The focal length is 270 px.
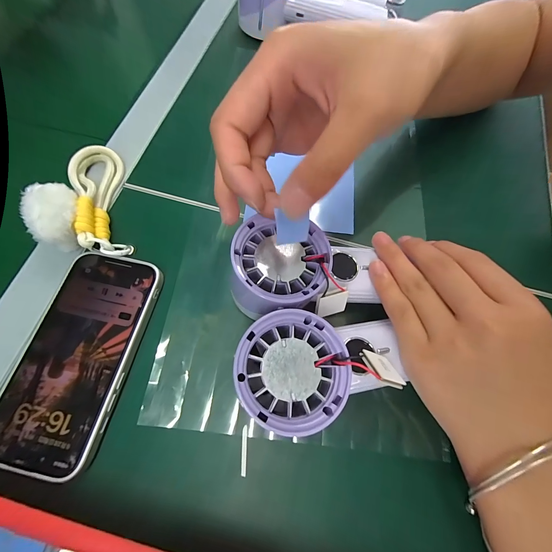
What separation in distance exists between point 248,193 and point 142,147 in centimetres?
20.4

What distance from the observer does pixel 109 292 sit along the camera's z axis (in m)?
0.21

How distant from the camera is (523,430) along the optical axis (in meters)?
0.14

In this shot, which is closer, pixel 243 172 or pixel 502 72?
pixel 243 172

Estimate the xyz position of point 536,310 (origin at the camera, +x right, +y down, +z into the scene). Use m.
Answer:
(0.134, 0.018, 0.138)

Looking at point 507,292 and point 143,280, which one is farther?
point 143,280

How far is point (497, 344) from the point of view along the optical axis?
13.6 centimetres

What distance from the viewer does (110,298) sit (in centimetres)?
21.0

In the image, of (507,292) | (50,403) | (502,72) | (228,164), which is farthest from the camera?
(502,72)

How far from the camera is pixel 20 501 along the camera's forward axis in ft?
0.51

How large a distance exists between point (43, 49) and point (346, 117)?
277.4cm

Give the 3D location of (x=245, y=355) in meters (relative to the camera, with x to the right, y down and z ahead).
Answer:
(-0.017, 0.044, 0.147)

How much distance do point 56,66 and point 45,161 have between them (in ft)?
2.28

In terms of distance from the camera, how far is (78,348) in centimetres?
19.5

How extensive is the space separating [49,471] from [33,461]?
0.041 ft

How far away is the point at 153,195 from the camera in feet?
0.84

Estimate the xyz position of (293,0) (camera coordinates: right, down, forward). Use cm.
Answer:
(2.0, -31.1, 30.4)

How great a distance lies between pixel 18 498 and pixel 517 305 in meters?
0.30

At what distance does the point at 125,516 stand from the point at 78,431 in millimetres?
60

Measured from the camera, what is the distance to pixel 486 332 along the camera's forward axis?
14.1 centimetres

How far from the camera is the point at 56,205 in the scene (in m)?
0.20

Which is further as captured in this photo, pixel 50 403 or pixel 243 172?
pixel 50 403

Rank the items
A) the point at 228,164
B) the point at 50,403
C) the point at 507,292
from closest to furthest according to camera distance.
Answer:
the point at 228,164 < the point at 507,292 < the point at 50,403
